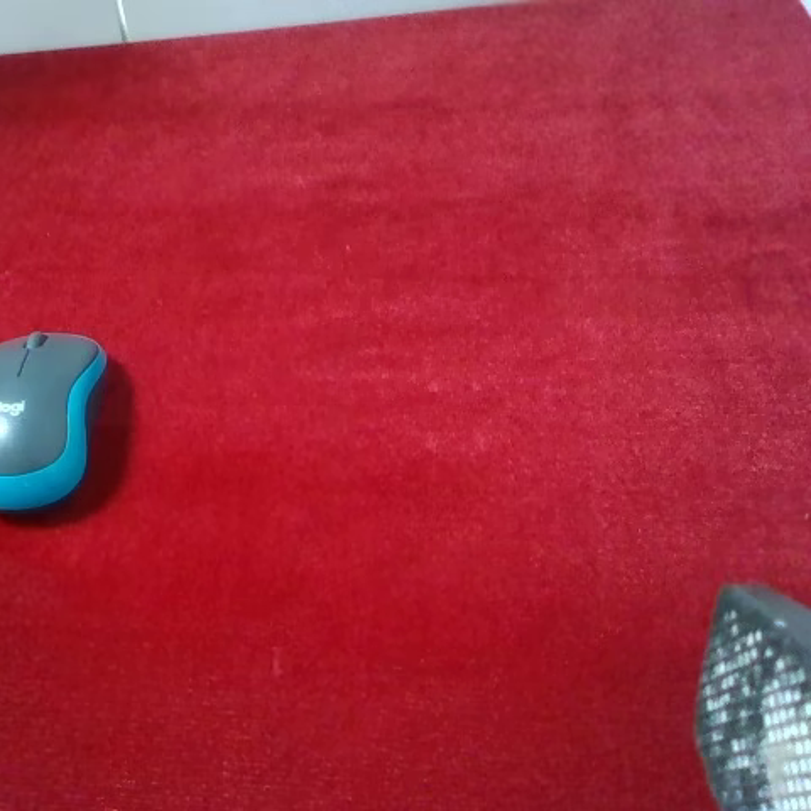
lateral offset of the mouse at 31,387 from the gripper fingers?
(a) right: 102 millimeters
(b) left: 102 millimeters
(b) left: 102 millimeters

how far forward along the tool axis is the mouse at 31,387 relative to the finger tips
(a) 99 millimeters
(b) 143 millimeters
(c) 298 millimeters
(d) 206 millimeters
(c) 298 millimeters

